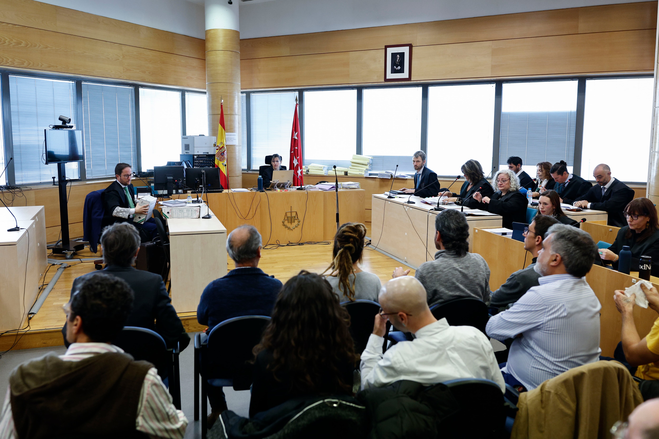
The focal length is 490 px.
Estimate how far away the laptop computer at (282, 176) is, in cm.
741.0
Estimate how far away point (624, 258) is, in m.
3.031
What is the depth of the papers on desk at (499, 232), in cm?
465.6
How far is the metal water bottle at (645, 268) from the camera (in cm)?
292.2
